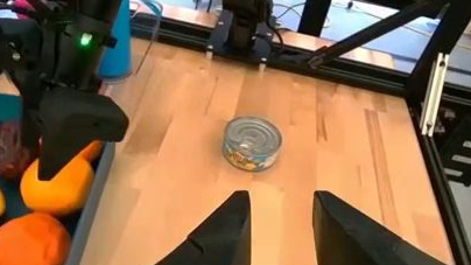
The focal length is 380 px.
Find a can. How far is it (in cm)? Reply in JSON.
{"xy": [253, 139], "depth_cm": 55.9}
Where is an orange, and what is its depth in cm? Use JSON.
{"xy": [56, 196], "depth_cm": 41.7}
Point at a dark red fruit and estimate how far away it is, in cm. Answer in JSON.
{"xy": [12, 157], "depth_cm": 45.7}
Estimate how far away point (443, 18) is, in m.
0.731
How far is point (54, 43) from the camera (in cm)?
30.0
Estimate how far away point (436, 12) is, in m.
0.762
